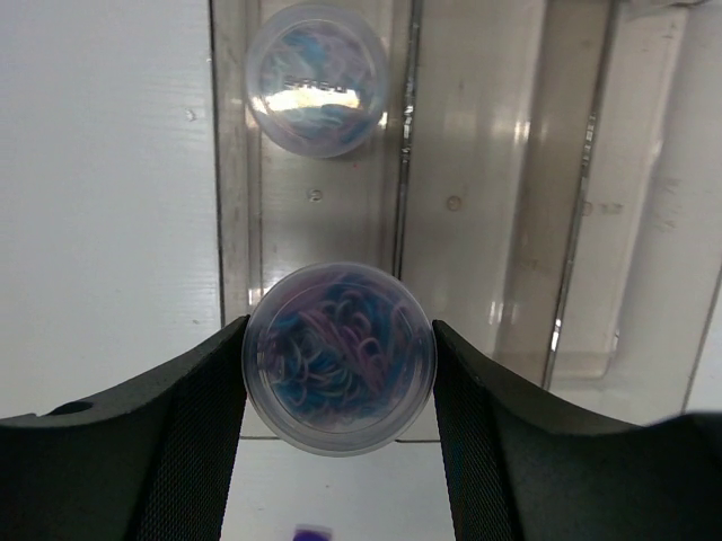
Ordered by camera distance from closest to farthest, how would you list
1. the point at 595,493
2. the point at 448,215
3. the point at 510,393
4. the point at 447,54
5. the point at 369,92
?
1. the point at 595,493
2. the point at 510,393
3. the point at 369,92
4. the point at 447,54
5. the point at 448,215

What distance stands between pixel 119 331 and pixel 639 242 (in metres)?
0.314

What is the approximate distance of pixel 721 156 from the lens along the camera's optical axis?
0.252m

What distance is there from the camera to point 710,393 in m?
0.298

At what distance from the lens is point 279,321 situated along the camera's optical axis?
12.8 centimetres

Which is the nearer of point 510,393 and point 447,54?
point 510,393

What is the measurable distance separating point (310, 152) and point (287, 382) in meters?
0.102

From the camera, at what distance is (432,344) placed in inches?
5.34

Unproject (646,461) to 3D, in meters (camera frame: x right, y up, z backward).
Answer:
(0.027, -0.018, -0.041)

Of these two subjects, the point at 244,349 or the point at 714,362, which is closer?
the point at 244,349

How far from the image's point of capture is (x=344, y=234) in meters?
0.250

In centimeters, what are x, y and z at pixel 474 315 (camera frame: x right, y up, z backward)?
(7.0, -2.5, -26.9)

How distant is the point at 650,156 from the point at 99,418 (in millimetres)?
288

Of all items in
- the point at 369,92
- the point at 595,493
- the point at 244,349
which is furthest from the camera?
the point at 369,92

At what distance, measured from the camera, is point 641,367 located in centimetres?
28.9

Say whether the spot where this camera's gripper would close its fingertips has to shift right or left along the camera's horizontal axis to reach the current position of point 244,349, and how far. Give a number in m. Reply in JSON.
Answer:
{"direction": "left", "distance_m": 0.029}

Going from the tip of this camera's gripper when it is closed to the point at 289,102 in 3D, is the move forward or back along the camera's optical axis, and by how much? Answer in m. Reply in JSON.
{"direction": "forward", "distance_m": 0.031}

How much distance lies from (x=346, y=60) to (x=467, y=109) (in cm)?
8.3

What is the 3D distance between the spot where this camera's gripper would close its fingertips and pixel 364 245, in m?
0.108

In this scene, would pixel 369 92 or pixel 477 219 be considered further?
pixel 477 219

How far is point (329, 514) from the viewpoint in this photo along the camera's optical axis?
0.305 meters

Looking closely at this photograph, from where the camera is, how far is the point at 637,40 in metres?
0.231

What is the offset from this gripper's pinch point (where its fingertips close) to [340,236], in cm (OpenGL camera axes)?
(-0.5, 3.9, -10.1)

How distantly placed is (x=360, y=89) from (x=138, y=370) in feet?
0.681

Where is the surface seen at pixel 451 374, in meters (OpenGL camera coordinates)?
(0.024, -0.026, -0.114)

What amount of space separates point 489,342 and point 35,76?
28.5 cm

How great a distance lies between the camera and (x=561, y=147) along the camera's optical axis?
24.4 cm
